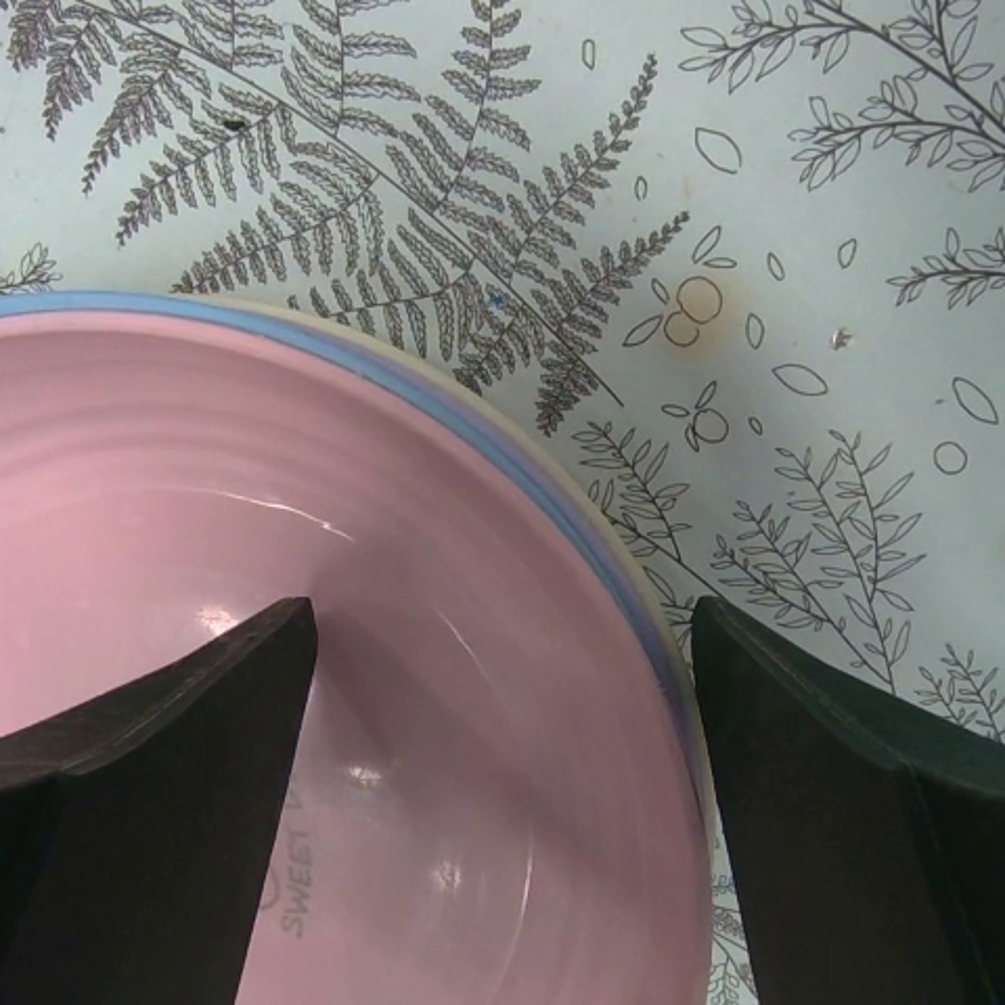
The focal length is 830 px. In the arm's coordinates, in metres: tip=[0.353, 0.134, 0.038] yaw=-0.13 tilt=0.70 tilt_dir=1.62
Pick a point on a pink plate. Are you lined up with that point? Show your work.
Pink plate: at (76, 493)
Spot straight below the gripper: (499, 617)
Offset right in the picture: about -0.075 m
Offset up in the picture: about 0.023 m
Picture right, in the arm's axes = (cos(yaw), sin(yaw)) = (cos(-0.13), sin(-0.13)) = (0.992, -0.130)
Picture up, in the arm's axes = (-sin(yaw), cos(yaw)) = (0.130, 0.992)
Move = offset right * picture right + offset up * picture up = -0.075 * (0.992, -0.130) + 0.023 * (0.130, 0.992) = (-0.071, 0.033) m
Target = tip + move = (0.353, 0.134) + (-0.071, 0.033) = (0.282, 0.167) m
Length of the move = sqrt((-0.071)^2 + 0.033^2) = 0.078 m
Lined up (within 0.02 m)? 0.078 >= 0.02, so no
